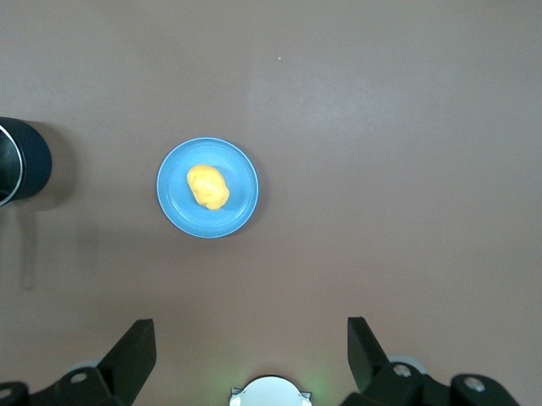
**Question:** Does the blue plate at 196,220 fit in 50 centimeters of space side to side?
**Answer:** yep

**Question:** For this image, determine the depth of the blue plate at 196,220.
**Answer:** 66.3 centimeters

